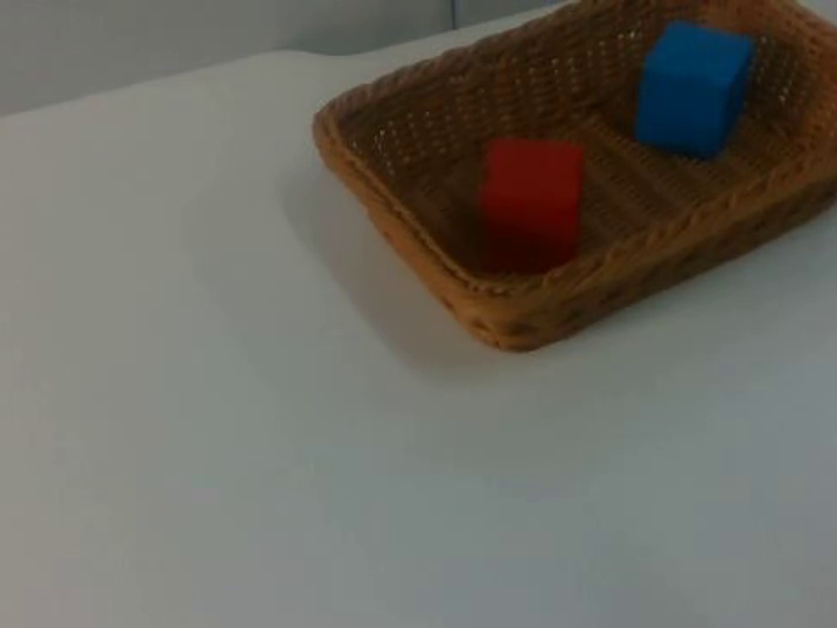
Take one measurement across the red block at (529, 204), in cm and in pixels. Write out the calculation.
Physical size ≈ 4.9 cm
Endpoints: (480, 204), (579, 204)
Size in the image = 579 − 480 = 99 px
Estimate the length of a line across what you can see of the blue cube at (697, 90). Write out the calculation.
Physical size ≈ 5.8 cm
Endpoints: (643, 80), (742, 100)
Size in the image = √((742 − 643)² + (100 − 80)²) = 101 px
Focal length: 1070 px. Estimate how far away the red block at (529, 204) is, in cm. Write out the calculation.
Depth = focal length × physical size / size in the image = 1070 × 4.9 / 99 = 53.0 cm
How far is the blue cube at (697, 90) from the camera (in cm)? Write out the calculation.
Depth = focal length × physical size / size in the image = 1070 × 5.8 / 101 = 61.4 cm
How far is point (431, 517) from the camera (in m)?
0.478
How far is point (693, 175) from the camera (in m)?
0.614
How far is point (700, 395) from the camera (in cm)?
52.2
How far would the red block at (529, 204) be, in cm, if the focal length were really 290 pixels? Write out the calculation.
Depth = focal length × physical size / size in the image = 290 × 4.9 / 99 = 14.4 cm
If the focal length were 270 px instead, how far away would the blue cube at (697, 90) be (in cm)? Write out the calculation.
Depth = focal length × physical size / size in the image = 270 × 5.8 / 101 = 15.5 cm
